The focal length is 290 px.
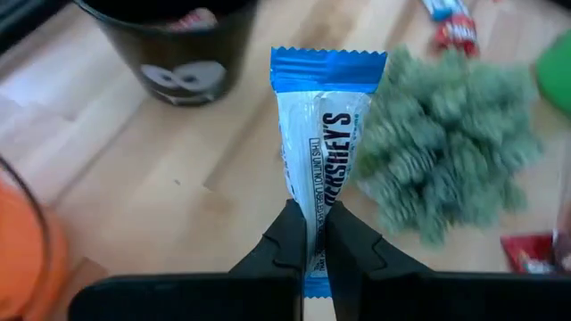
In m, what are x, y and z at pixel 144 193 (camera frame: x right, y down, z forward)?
(-0.125, 0.026, 0.252)

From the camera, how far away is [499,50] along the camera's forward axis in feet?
1.328

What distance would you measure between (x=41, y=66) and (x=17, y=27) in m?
0.043

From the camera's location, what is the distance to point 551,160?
350mm

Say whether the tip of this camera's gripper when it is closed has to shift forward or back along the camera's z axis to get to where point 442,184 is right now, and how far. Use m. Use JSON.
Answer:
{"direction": "forward", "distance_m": 0.072}

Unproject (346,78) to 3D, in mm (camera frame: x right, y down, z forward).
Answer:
(18, -26, 90)

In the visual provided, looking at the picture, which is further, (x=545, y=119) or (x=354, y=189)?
(x=545, y=119)

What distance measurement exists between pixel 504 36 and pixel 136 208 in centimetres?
52.9

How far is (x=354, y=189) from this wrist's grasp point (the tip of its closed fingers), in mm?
188

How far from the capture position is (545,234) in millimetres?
310

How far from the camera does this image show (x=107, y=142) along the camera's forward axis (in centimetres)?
26.2

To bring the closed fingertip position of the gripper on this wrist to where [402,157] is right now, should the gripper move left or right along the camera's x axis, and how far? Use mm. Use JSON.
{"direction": "right", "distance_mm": 62}

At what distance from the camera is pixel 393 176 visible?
0.182 meters

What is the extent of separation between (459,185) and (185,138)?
23.1 centimetres

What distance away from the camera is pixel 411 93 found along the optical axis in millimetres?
188

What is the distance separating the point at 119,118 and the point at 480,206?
11.77 inches

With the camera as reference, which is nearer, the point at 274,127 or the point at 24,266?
the point at 24,266

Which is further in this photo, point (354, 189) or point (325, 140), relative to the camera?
point (354, 189)

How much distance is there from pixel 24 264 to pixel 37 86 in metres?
0.208

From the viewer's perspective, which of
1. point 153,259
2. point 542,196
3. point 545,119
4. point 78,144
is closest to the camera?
point 153,259

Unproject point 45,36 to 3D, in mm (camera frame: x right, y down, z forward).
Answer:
(-243, -128, 288)

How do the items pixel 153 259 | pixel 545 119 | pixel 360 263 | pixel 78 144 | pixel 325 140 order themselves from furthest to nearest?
pixel 545 119 > pixel 78 144 > pixel 153 259 > pixel 325 140 > pixel 360 263

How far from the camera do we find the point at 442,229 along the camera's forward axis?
7.68 inches

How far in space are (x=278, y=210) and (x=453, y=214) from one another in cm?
14.3

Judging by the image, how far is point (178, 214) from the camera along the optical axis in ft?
0.824

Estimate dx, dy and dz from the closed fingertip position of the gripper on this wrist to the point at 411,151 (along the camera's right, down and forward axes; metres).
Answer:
(0.068, -0.027, 0.072)

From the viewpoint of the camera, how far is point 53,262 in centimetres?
18.7
